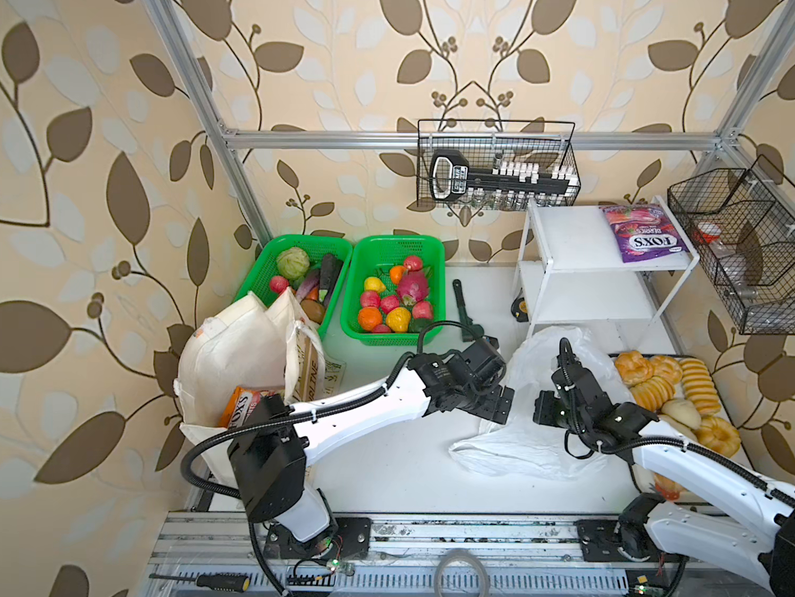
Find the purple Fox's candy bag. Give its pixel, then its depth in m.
(643, 232), 0.788 m
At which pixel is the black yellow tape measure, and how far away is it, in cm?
(517, 308), 109.9 cm
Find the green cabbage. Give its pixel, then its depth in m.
(293, 262), 1.119 m
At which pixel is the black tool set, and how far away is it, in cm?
(451, 176), 84.9 cm
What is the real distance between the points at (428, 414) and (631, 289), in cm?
64.9
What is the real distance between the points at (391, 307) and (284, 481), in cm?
66.5
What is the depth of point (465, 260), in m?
1.25
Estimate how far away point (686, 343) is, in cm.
109.1
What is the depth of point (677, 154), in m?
0.97
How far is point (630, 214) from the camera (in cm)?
82.4
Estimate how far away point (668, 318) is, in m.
1.15
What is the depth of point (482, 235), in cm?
116.8
